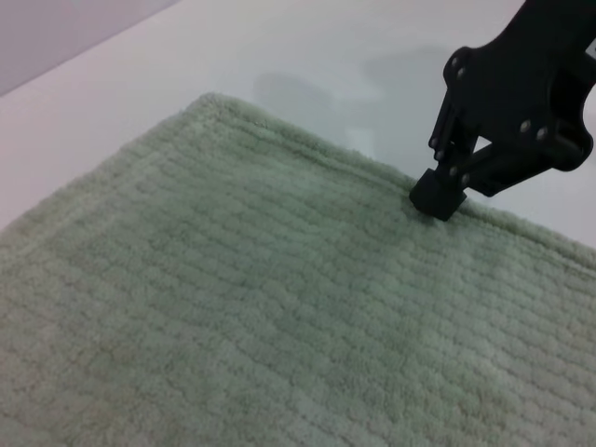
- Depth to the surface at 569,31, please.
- around 8.5 inches
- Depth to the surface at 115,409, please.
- around 8.0 inches
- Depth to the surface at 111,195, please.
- around 10.9 inches
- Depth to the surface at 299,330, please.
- around 9.3 inches
